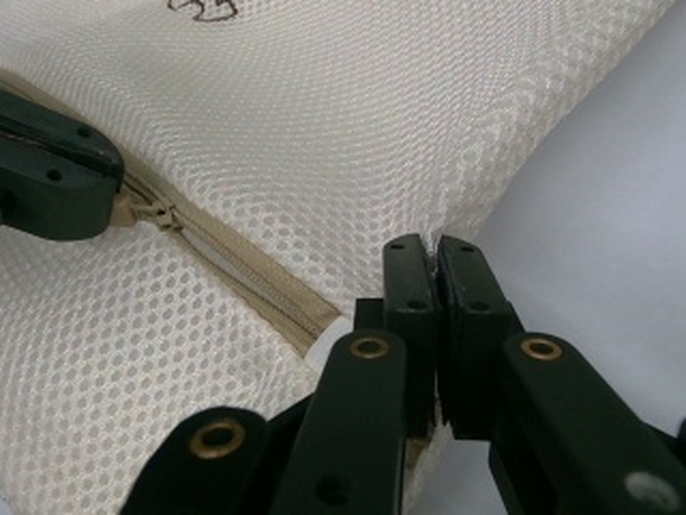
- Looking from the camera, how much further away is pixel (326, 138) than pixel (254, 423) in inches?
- 4.1 in
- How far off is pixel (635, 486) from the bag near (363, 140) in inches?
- 5.3 in
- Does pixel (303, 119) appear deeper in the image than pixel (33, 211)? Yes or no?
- yes
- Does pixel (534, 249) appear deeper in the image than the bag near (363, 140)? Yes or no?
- no
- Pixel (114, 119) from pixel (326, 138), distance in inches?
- 2.7 in
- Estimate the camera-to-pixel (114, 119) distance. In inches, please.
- 6.2 in
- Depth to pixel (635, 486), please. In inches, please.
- 1.7 in
